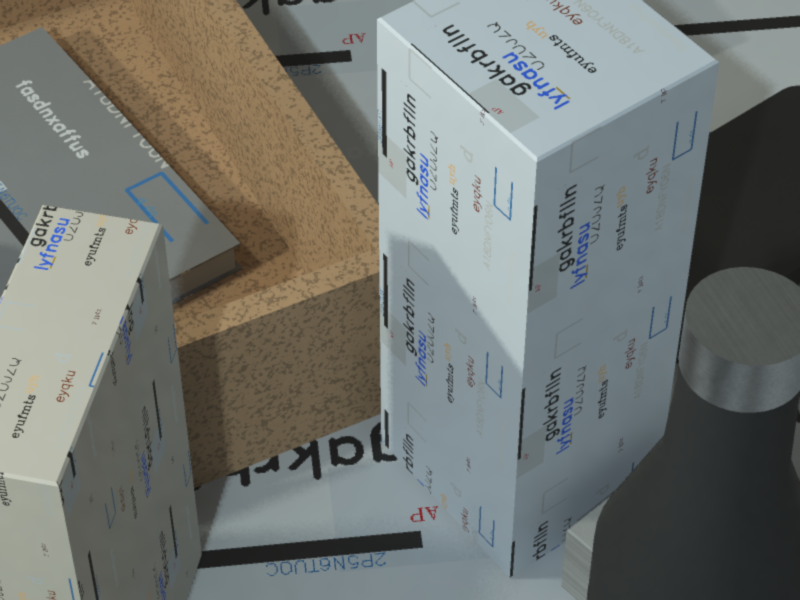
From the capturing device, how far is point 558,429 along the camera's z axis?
2.271ft

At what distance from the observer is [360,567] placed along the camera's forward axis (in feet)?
2.427

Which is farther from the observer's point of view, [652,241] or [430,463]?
[430,463]

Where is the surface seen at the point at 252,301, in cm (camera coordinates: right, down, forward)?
(-4.8, 0.0, 71.8)

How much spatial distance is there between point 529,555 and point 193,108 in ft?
0.826

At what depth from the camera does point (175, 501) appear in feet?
2.270

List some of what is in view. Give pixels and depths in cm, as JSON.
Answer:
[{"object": "box", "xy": [533, 251], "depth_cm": 61.7}]

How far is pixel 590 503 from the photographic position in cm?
73.9

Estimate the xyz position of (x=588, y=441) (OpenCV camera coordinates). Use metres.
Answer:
(0.061, 0.045, 0.710)

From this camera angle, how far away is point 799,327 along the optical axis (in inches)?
19.89

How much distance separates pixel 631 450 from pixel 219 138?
0.229 metres

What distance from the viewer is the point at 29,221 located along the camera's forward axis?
0.821 meters

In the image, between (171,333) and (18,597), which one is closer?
(18,597)

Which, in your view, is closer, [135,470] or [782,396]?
[782,396]

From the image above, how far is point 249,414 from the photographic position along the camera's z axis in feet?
2.452

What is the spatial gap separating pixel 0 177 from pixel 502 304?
0.267 meters

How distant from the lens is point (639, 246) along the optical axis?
65.2 cm

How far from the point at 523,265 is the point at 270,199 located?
22.5 centimetres
